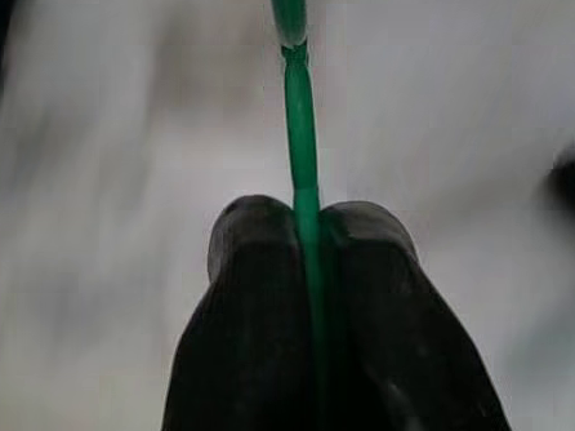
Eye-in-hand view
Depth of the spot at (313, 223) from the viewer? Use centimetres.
8.7 centimetres
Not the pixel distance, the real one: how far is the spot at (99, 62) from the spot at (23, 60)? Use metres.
0.150 metres
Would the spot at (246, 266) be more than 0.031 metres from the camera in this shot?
yes
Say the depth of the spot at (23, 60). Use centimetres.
87.9 centimetres
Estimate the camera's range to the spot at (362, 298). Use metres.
0.065 metres
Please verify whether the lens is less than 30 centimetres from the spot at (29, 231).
no
